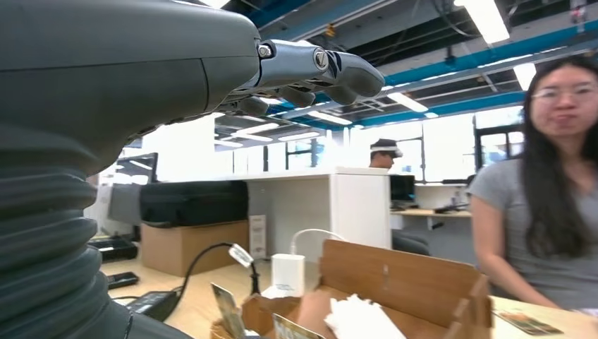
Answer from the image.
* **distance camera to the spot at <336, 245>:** 374 mm
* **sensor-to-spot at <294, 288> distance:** 482 mm
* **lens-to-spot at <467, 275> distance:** 266 mm
